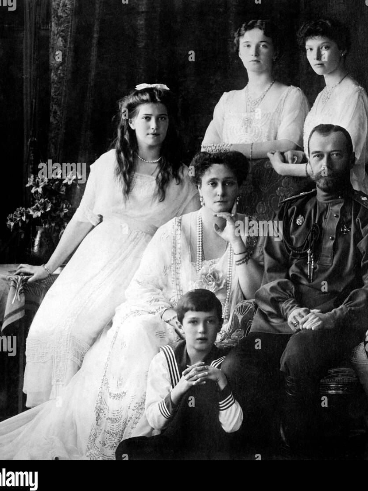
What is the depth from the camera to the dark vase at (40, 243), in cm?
480.1
